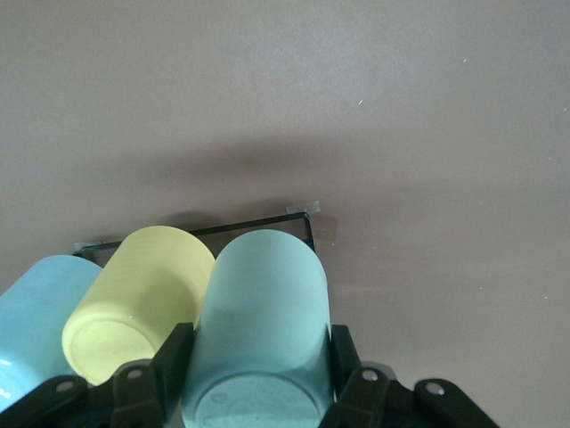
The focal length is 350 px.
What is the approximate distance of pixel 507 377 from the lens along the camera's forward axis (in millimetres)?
378

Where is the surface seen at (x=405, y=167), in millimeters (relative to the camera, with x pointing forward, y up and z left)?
(308, 43, -106)

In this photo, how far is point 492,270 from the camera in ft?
1.109

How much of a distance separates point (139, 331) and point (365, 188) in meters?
0.219

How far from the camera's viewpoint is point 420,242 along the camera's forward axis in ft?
1.081

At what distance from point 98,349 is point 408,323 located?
29.0 centimetres

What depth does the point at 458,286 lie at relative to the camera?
0.344m

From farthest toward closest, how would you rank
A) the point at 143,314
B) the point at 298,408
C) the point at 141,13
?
1. the point at 141,13
2. the point at 143,314
3. the point at 298,408

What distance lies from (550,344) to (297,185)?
0.322 metres

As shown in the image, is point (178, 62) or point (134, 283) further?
point (178, 62)

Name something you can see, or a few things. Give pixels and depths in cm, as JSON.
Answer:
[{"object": "mint cup", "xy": [258, 330], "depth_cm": 13.0}]

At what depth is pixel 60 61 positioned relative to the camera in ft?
0.928

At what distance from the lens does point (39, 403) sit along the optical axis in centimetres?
9.8

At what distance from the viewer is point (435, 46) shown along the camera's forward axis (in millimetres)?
277

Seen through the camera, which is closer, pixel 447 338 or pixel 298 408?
pixel 298 408

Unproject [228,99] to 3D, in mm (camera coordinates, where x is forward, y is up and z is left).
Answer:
(291, 98, 50)

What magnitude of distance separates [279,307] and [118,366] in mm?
104

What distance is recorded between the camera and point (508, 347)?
365 mm
